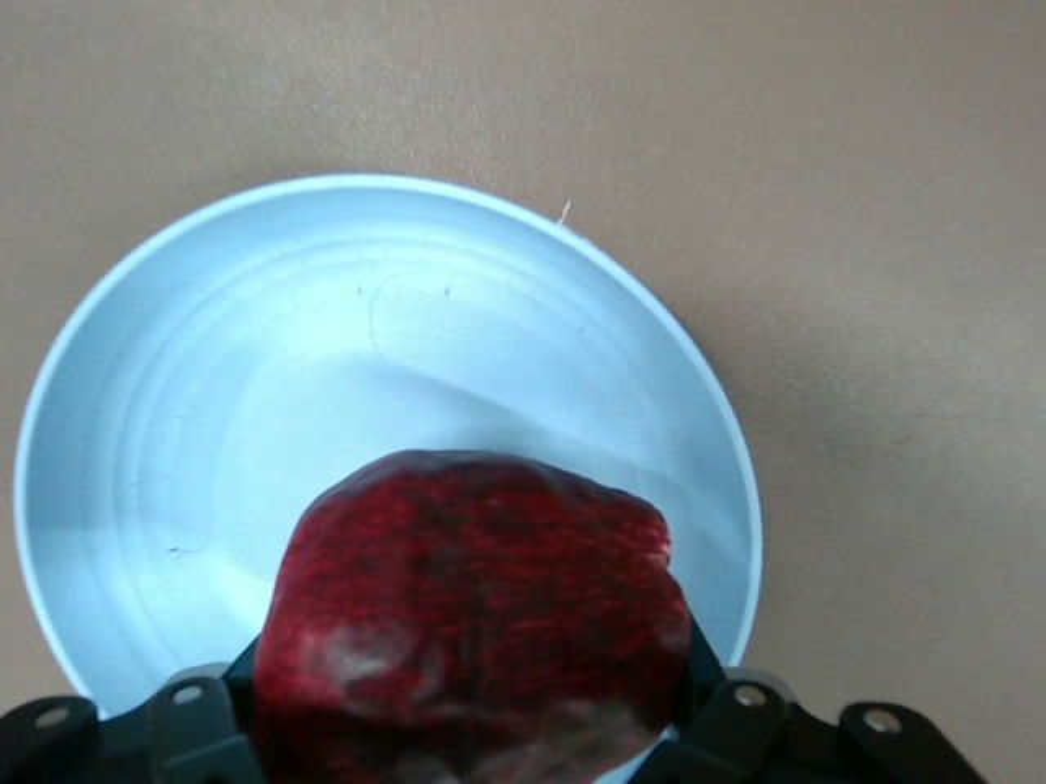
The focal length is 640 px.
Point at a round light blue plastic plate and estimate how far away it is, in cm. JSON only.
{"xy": [245, 376], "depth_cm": 17.4}
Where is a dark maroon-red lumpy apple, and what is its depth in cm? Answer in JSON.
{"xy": [476, 629], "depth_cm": 10.9}
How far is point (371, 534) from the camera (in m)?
0.118
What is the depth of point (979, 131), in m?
0.163
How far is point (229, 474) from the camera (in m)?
0.182
